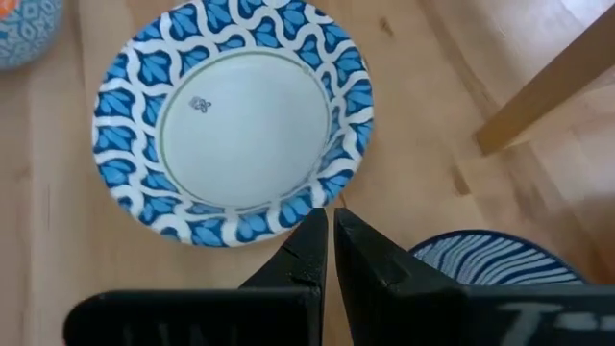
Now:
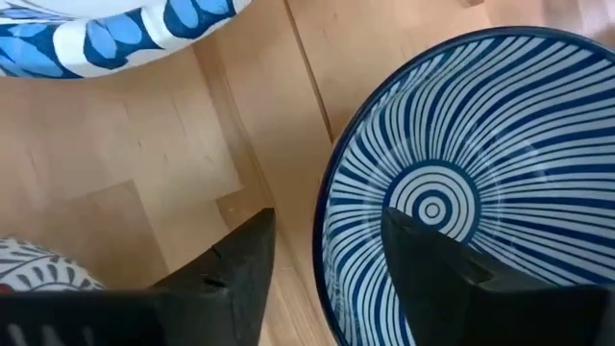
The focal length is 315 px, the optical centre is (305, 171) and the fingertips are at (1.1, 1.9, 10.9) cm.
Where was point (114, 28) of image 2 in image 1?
[252, 223]
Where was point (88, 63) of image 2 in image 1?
[235, 240]
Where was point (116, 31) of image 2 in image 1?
[253, 224]
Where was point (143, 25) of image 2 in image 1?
[267, 221]
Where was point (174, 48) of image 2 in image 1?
[280, 232]
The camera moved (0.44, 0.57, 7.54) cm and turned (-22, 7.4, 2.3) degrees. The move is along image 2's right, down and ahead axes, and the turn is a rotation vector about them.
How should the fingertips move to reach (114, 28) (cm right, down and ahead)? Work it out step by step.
Same point in image 1: (252, 223)
Lens distortion: small
Corrected for the turn = (252, 223) rotated by (22, -7.4, -2.3) degrees = (207, 103)
Parallax in x = 207 - 114 = 93 px
Pixels from centre = 207 - 305 = -98 px
Depth = (focal length × move right - pixels from centre × move ahead) / parallax = (315 × 0.44 - (-98) × 7.54) / 93 = (138.6 - (-738.92)) / 93 = 877.52 / 93 = 9.4 cm
Right of the camera = (x - centre x) × depth / focal length = (114 - 305) × 9.4 / 315 = -5.7 cm
Down from the camera = (y - centre y) × depth / focal length = (28 - 171) × 9.4 / 315 = -4.3 cm
Offset = (right, down, depth) - fingertips = (-5.7, -4.3, 9.4) - (1.1, 1.9, 10.9) = (-6.8, -6.2, -1.5) cm
Between the fingers? no
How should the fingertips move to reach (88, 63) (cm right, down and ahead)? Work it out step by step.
Same point in image 1: (235, 240)
Lens distortion: small
Corrected for the turn = (235, 240) rotated by (22, -7.4, -2.3) degrees = (192, 121)
Parallax in x = 192 - 88 = 104 px
Pixels from centre = 192 - 305 = -113 px
Depth = (focal length × move right - pixels from centre × move ahead) / parallax = (315 × 0.44 - (-113) × 7.54) / 104 = (138.6 - (-852.02)) / 104 = 990.62 / 104 = 9.5 cm
Right of the camera = (x - centre x) × depth / focal length = (88 - 305) × 9.5 / 315 = -6.5 cm
Down from the camera = (y - centre y) × depth / focal length = (63 - 171) × 9.5 / 315 = -3.3 cm
Offset = (right, down, depth) - fingertips = (-6.5, -3.3, 9.5) - (1.1, 1.9, 10.9) = (-7.6, -5.2, -1.4) cm
Between the fingers? no
